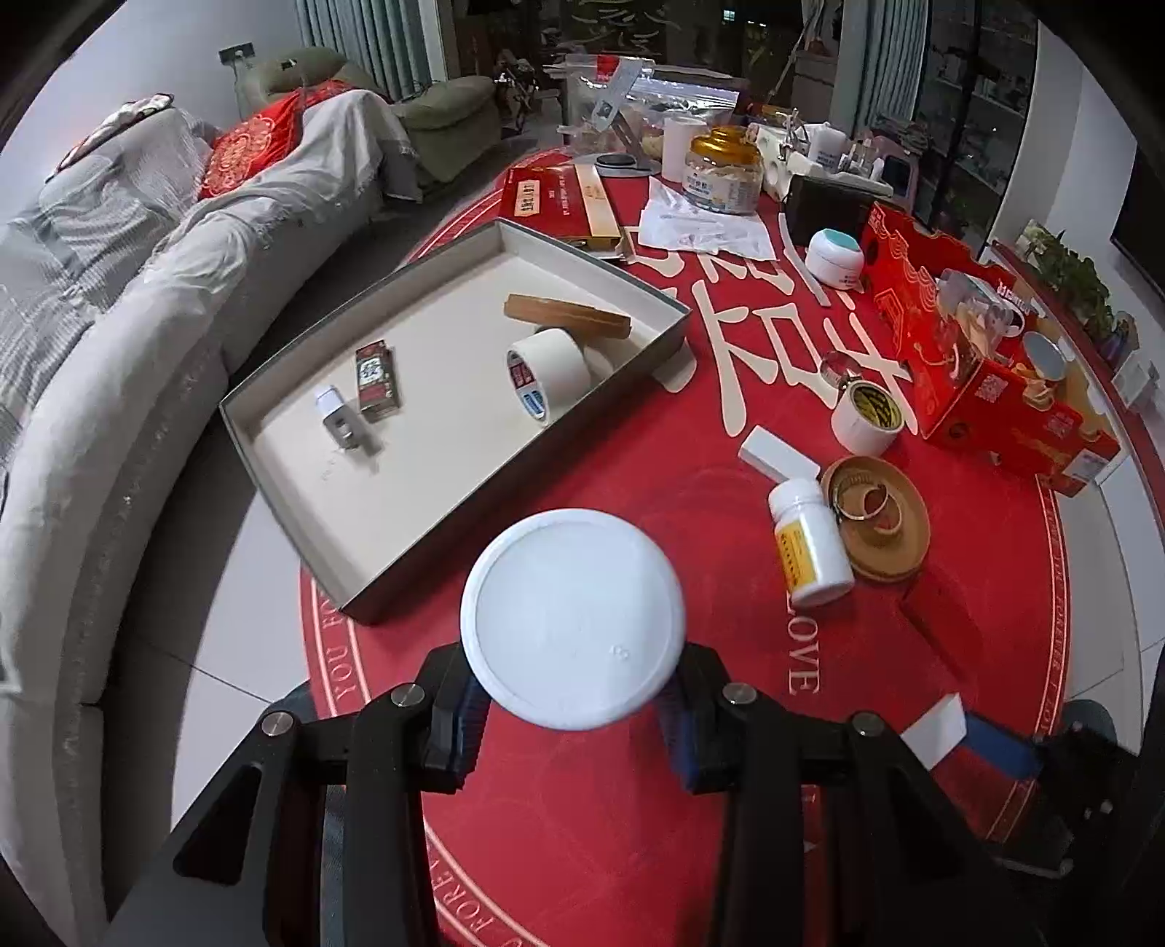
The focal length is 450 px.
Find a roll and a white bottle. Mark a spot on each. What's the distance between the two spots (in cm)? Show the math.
Roll: pixel (547, 366), depth ≈ 23.2 cm
White bottle: pixel (810, 551), depth ≈ 19.3 cm
Offset in the image plane ≈ 16.0 cm
Depth offset = 23.2 − 19.3 = 3.9 cm
Distance = √(offset in the image plane² + depth offset²) = √(16.0² + 3.9²) = 16.5 cm
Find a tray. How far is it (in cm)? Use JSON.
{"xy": [365, 517], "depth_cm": 24.1}
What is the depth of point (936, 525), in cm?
22.9
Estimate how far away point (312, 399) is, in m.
0.286
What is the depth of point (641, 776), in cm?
17.4
